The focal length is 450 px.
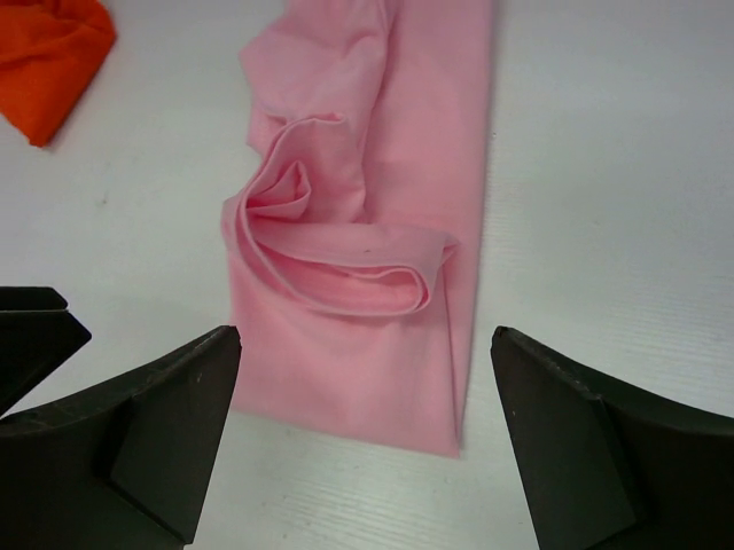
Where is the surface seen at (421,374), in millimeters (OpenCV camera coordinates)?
(37, 64, 286)

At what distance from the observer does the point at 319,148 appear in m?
0.269

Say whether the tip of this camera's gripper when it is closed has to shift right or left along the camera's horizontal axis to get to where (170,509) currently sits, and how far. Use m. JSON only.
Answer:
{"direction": "left", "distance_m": 0.042}

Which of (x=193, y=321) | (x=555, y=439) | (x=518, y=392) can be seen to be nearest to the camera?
(x=555, y=439)

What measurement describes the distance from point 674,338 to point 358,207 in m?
0.198

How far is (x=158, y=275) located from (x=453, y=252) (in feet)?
0.784

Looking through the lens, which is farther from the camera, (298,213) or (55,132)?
(55,132)

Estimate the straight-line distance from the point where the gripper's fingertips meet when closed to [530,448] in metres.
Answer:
0.060

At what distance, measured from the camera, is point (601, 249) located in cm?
26.3

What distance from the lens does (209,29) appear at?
38.1 cm

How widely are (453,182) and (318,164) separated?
0.288 feet

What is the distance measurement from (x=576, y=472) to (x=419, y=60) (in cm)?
28.7

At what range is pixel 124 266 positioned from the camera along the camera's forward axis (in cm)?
38.0

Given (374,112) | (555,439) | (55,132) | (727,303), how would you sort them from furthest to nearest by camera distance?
(55,132)
(374,112)
(727,303)
(555,439)

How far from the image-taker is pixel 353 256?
0.884ft

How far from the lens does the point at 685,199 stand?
253 mm

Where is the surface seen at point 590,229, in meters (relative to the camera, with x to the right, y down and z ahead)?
(0.135, -0.026, 0.267)

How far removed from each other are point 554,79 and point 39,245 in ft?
1.485

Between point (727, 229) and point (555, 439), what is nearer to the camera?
point (555, 439)

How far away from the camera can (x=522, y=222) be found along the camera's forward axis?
0.280 metres

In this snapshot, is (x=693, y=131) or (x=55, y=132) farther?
(x=55, y=132)

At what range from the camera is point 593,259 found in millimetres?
264

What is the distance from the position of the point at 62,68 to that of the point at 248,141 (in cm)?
20.5

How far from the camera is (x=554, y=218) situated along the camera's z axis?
27.4 cm

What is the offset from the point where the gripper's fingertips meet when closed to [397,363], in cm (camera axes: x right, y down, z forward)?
(2.2, 3.8, 14.2)

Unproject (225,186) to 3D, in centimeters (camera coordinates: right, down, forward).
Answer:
(-10.8, -6.9, 35.6)

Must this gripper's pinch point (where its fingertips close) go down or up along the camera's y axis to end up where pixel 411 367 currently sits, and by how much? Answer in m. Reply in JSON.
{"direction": "down", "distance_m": 0.039}
